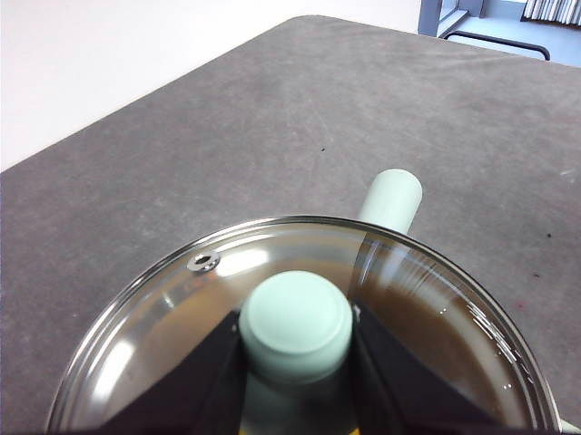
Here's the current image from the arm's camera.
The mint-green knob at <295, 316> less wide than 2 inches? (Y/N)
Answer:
Y
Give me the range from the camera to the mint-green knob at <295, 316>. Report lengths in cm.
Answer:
Around 11.0 centimeters.
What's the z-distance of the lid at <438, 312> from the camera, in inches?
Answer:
That's 6.7 inches.
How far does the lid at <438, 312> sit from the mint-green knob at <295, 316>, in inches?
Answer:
Close to 3.4 inches.
